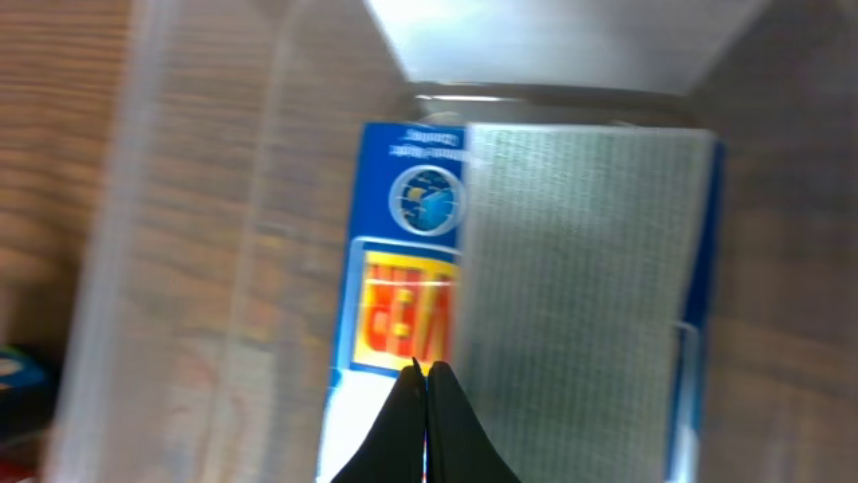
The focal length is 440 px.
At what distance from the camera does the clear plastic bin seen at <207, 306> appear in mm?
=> approx. 181 millimeters
